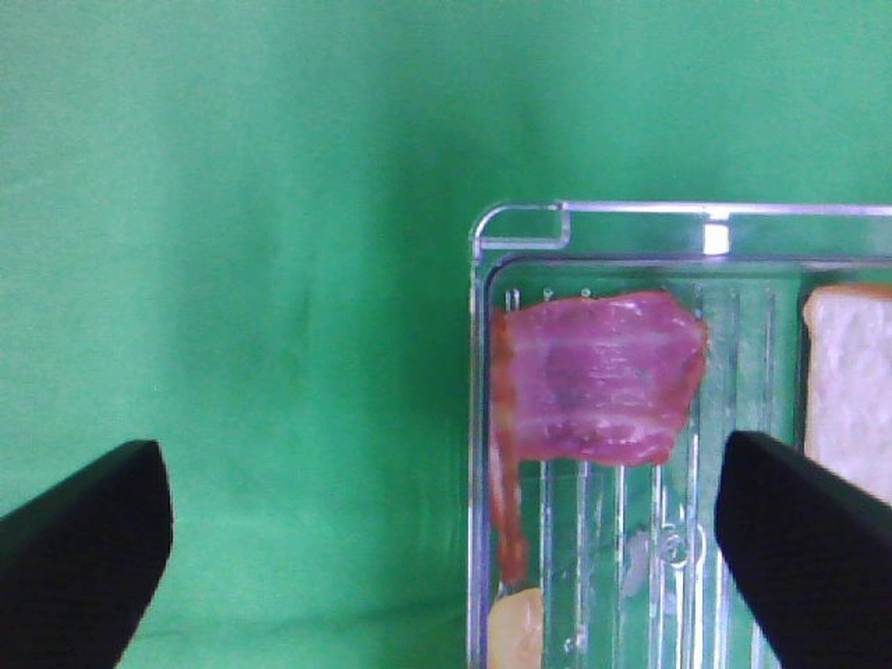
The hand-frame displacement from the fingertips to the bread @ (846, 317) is 110 mm right, 3 mm up and 70 mm forward.
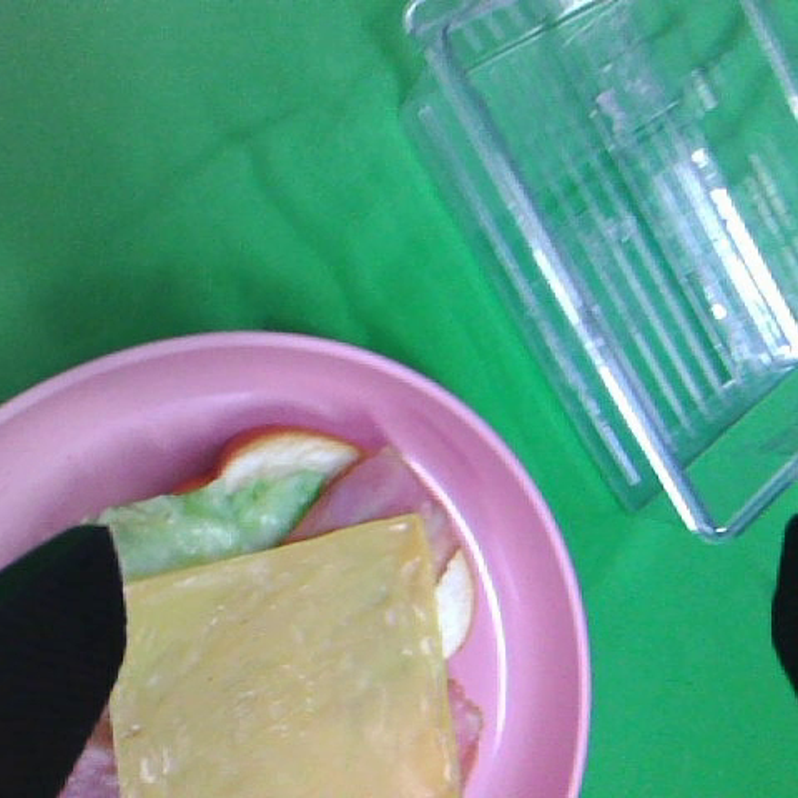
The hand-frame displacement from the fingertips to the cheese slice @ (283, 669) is 43 mm left, 80 mm down and 74 mm forward.
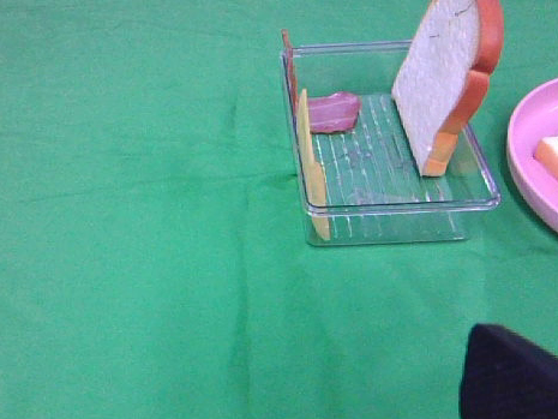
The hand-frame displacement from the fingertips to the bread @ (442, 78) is 167 mm right, 9 mm up and 349 mm forward.
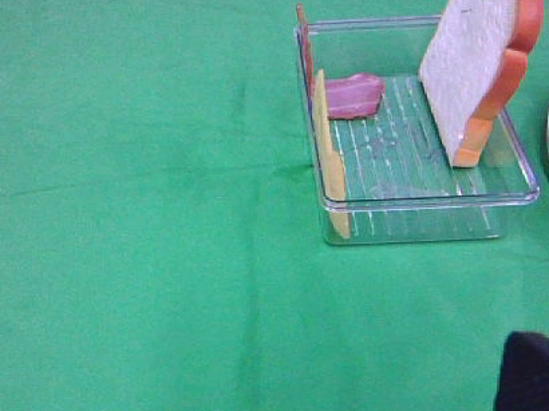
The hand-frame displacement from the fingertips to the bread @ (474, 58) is 167 mm right, 9 mm up and 349 mm forward.
